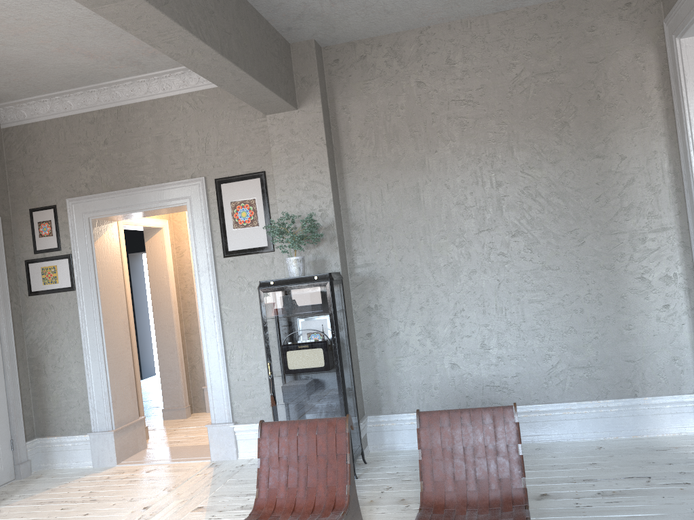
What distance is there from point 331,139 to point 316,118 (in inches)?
8.6

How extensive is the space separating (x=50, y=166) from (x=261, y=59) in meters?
2.60

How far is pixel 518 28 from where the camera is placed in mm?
4573

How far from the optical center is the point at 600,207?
447 centimetres

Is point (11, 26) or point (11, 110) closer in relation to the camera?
point (11, 26)

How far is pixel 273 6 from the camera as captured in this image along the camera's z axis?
406cm

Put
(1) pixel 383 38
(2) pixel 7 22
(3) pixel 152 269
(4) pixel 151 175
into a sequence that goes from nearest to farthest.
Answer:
(2) pixel 7 22, (1) pixel 383 38, (4) pixel 151 175, (3) pixel 152 269

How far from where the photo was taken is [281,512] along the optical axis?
9.75ft

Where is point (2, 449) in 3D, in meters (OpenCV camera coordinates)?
(-3.14, 1.61, 5.09)

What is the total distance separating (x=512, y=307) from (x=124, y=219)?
3637mm

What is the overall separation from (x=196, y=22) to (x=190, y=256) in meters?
4.32

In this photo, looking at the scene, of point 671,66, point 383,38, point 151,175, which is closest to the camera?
point 671,66

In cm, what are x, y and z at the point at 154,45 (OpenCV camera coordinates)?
(-116, -114, 318)

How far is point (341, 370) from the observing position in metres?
4.25

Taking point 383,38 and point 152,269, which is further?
point 152,269

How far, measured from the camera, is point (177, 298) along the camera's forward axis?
7081mm

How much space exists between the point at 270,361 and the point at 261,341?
27.5 inches

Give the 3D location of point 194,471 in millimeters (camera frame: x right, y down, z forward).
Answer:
(-1438, 1704, 4830)

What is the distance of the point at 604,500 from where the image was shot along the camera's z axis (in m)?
3.40

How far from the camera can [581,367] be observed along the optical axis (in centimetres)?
450

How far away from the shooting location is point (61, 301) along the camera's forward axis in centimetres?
541

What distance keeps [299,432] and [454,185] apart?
7.76 ft

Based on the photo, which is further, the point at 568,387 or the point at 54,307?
the point at 54,307
